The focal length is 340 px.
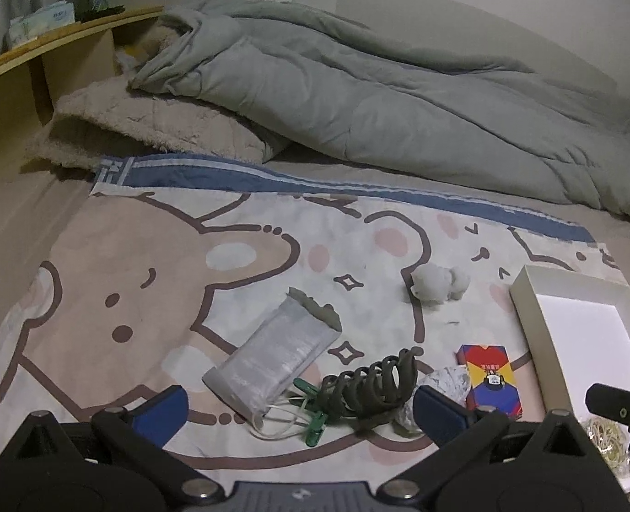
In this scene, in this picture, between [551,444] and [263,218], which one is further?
[263,218]

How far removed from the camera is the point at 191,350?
318 mm

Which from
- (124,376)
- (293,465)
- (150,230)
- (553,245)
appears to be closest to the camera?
(293,465)

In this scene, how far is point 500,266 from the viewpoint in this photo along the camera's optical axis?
458 millimetres

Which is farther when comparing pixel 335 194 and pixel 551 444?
pixel 335 194

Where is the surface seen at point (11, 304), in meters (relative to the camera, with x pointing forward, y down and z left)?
(0.322, 0.045, 0.408)

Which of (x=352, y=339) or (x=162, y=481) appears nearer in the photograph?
(x=162, y=481)

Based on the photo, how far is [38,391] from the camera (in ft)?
0.79

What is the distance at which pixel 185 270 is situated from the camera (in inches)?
15.86

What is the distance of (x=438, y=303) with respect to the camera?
0.40m

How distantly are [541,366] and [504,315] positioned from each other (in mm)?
90

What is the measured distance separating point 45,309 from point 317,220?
0.38 metres

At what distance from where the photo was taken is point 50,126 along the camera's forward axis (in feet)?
1.63

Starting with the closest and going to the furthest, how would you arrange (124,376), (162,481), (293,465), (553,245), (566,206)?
(162,481)
(293,465)
(124,376)
(553,245)
(566,206)

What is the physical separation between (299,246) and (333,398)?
227 mm

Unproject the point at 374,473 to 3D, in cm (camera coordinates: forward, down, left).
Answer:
(24.5, 18.3, -5.3)

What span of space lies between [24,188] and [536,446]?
782 mm

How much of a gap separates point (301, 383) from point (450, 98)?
66.3cm

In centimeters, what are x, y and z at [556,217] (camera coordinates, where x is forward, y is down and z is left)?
(60.7, -10.5, -52.1)

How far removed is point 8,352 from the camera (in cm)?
24.7

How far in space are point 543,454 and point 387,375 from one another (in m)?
0.21

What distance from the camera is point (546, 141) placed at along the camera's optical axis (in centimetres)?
62.7

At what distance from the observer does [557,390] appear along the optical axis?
0.923 ft
